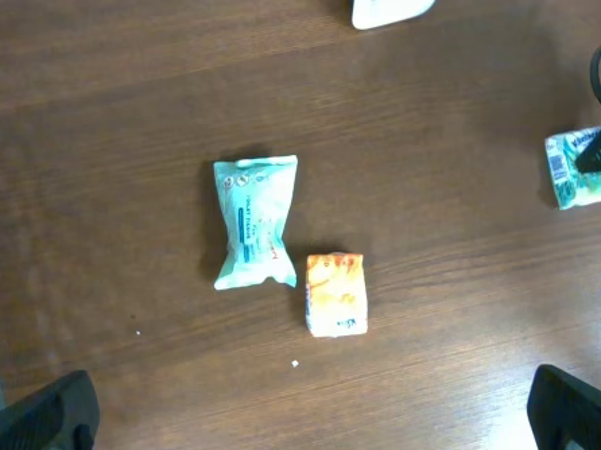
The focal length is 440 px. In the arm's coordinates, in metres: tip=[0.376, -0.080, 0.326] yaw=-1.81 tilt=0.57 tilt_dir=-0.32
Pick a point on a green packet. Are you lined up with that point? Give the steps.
Green packet: pixel (582, 189)
Spot straight below the gripper: (296, 310)
Error right in the image ~ 0.283 m
Error up in the image ~ 0.123 m
Image right, in the arm's axes = (cos(yaw), sin(yaw)) = (cos(-1.81), sin(-1.81)) = (-0.237, -0.972)
Image up, in the arm's axes = (-sin(yaw), cos(yaw)) = (0.972, -0.237)
Move = error right * image right + error up * image up = 0.283 * (-0.237, -0.972) + 0.123 * (0.972, -0.237) = (0.052, -0.304) m
Goal = tip + move = (0.376, -0.080) + (0.052, -0.304) = (0.428, -0.384) m
Distance to move = sqrt(0.052**2 + (-0.304)**2) = 0.308 m
Lined up (within 0.02 m)? 0.308 >= 0.02, so no
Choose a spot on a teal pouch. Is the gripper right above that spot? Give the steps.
Teal pouch: pixel (254, 182)
Spot straight below the gripper: (296, 310)
Error right in the image ~ -0.041 m
Error up in the image ~ 0.116 m
Image right, in the arm's axes = (cos(yaw), sin(yaw)) = (cos(-1.81), sin(-1.81)) = (-0.237, -0.972)
Image up, in the arm's axes = (-sin(yaw), cos(yaw)) = (0.972, -0.237)
Move = error right * image right + error up * image up = -0.041 * (-0.237, -0.972) + 0.116 * (0.972, -0.237) = (0.122, 0.012) m
Goal = tip + move = (0.376, -0.080) + (0.122, 0.012) = (0.498, -0.068) m
Distance to move = sqrt(0.122**2 + 0.012**2) = 0.123 m
Lined up (within 0.02 m)? 0.123 >= 0.02, so no
